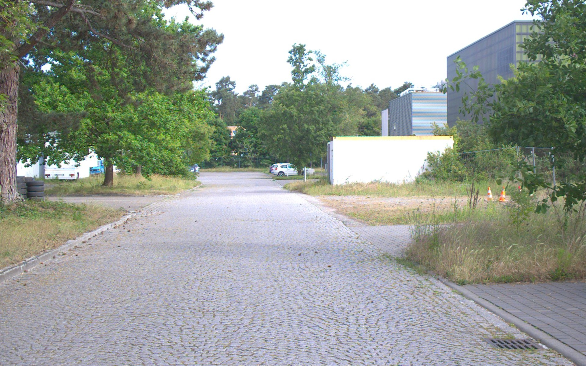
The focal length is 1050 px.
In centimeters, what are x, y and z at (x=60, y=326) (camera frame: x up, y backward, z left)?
(-141, -1009, 223)

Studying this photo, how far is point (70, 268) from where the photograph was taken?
15953 mm

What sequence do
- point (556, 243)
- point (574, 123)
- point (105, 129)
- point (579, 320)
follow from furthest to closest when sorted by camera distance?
point (105, 129)
point (556, 243)
point (574, 123)
point (579, 320)

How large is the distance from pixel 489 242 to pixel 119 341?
286 inches

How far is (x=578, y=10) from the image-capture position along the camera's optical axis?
15945 millimetres

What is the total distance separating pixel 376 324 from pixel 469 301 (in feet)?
8.36

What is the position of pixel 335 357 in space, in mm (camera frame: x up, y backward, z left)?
(-1417, -8365, -357)

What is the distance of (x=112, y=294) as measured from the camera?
40.9 feet

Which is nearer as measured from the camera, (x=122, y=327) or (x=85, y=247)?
(x=122, y=327)

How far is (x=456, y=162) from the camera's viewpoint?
52.5m

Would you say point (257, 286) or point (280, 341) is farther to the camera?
point (257, 286)

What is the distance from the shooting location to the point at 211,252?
58.9 feet

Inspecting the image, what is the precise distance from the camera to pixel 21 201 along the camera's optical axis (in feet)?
89.5

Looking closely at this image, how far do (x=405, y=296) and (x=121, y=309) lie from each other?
3441 mm

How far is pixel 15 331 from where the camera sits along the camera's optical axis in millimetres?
9921

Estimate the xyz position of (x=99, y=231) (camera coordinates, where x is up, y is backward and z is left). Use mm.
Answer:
(-1130, -22946, 4210)

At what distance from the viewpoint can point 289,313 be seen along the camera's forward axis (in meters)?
10.8

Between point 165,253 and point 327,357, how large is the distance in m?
9.97

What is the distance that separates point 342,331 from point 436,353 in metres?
1.23

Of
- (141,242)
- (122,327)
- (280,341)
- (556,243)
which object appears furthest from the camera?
(141,242)

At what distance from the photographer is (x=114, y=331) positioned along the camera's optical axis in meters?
9.62

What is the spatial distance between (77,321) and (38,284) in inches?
151
